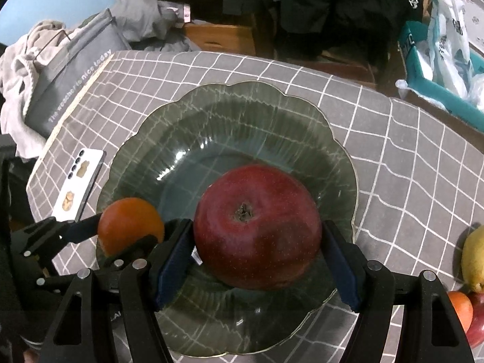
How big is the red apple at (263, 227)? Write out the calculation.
Actual size ≈ 6.4 cm
Edges: (193, 227), (321, 227)
Size in pixels = 321 - 193 = 128 px
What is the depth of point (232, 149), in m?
0.213
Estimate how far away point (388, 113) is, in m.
0.190
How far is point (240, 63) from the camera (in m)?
0.259
